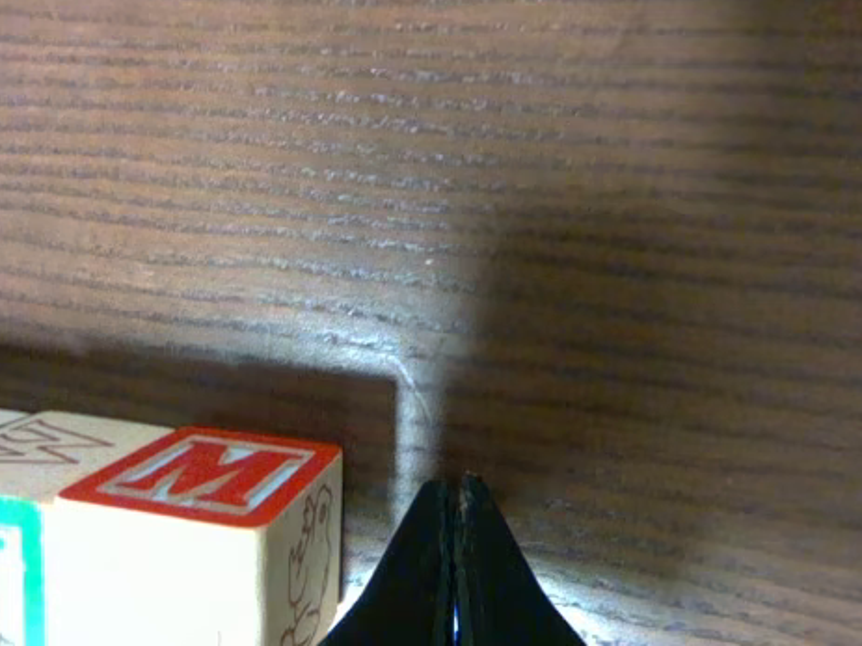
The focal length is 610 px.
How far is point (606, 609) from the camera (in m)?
0.095
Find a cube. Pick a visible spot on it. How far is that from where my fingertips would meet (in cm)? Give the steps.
Where the fingertips would meet: pixel (440, 530), depth ≈ 9.5 cm
Cube: pixel (196, 531), depth ≈ 7.4 cm
Ahead = object depth - fingertip depth = 7.4 - 9.5 = -2.1 cm
Right of the fingertips ≈ -3.0 cm
Down from the fingertips ≈ -0.7 cm
Total distance = sqrt(ahead^2 + right^2 + down^2) = sqrt((-2.1)^2 + (-3.0)^2 + (-0.7)^2) = 3.7 cm
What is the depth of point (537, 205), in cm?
9.0
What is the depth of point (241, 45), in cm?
9.6
